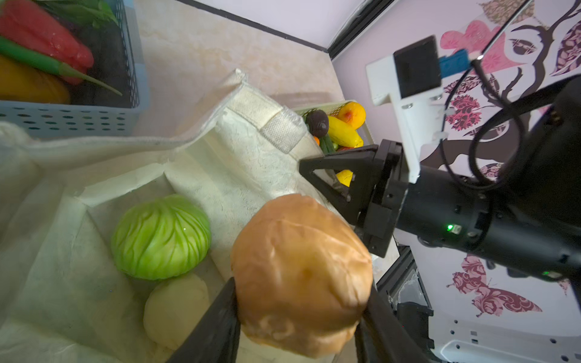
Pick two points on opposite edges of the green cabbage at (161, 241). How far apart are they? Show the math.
True size ≈ 8.0 cm
Edges: (150, 202), (172, 276)
Size in the image = √((172 - 150)² + (276 - 202)²) = 77 px
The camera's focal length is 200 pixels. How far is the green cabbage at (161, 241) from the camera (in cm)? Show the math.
Distance from the camera = focal length × true size / size in the image = 200 × 8.0 / 77 = 20.8 cm
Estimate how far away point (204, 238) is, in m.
0.248
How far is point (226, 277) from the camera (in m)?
0.311
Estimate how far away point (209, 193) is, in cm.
27.5
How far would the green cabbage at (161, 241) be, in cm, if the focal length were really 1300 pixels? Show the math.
Distance from the camera = focal length × true size / size in the image = 1300 × 8.0 / 77 = 135.1 cm
